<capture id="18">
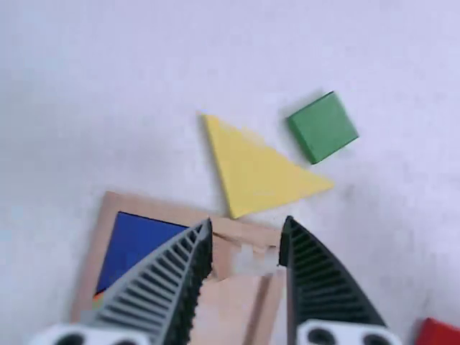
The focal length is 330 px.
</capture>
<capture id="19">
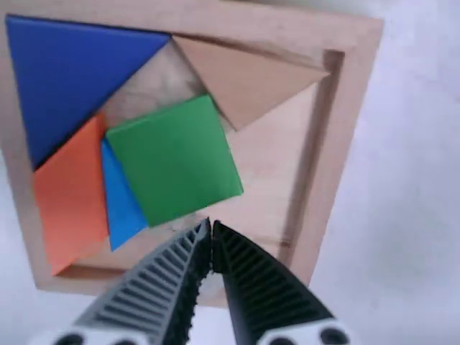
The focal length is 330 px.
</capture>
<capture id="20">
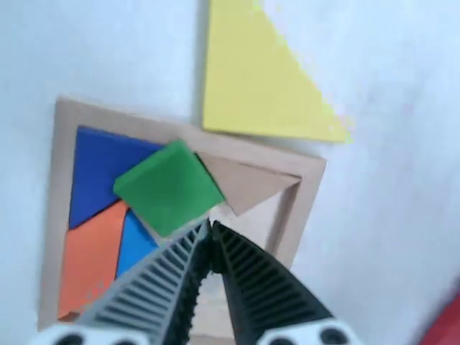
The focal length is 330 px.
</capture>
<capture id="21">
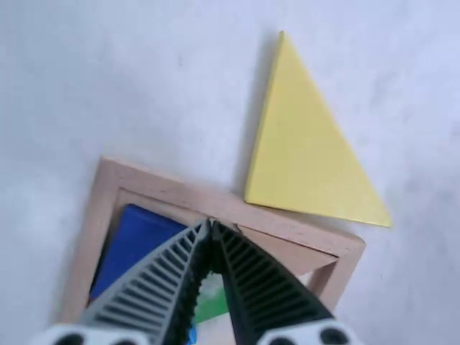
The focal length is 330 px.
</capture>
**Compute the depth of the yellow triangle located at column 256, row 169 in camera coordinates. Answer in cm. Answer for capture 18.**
It's roughly 19.6 cm from the lens.

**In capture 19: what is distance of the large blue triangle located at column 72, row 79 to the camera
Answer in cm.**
It's 10.1 cm away.

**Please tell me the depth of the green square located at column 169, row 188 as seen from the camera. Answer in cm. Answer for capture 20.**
The green square located at column 169, row 188 sits about 14.0 cm away.

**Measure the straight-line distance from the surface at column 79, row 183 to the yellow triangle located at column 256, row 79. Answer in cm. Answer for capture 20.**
It comes to 8.7 cm.

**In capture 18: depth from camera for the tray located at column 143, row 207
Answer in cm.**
Its depth is about 18.7 cm.

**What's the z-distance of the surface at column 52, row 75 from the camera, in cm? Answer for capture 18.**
Looks like 19.5 cm.

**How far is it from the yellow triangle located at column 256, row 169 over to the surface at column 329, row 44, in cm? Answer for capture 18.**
~9.2 cm

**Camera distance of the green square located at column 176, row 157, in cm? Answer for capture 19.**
Somewhere near 10.9 cm.

